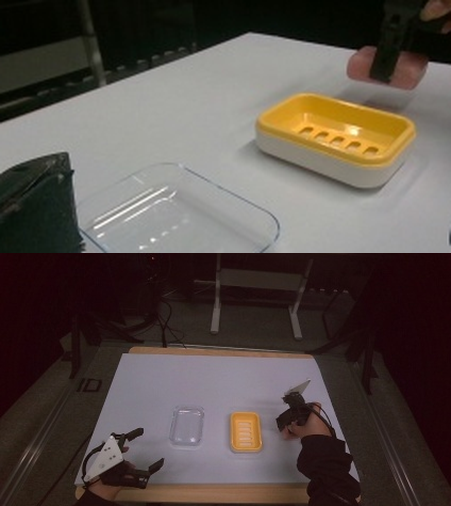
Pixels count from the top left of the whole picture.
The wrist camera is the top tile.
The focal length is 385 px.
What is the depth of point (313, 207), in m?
0.307
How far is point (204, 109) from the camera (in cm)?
48.2
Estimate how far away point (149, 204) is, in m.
0.321
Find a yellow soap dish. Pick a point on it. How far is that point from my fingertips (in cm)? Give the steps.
Where the fingertips would meet: at (261, 181), depth ≈ 11.4 cm
Yellow soap dish: at (334, 131), depth ≈ 39.2 cm
Ahead = object depth − fingertip depth = 39.2 − 11.4 = 27.8 cm
Right of the fingertips ≈ 9.9 cm
Down from the fingertips ≈ -3.2 cm
Total distance = √(ahead² + right² + down²) = √(27.8² + 9.9² + (-3.2)²) = 29.7 cm
